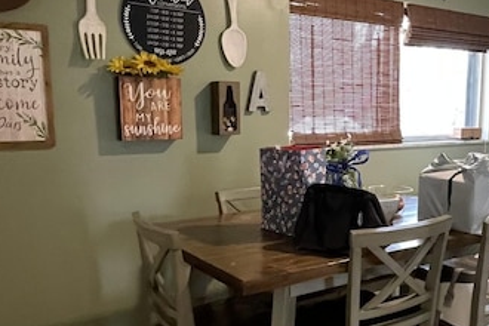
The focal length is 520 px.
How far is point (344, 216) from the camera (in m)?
1.656
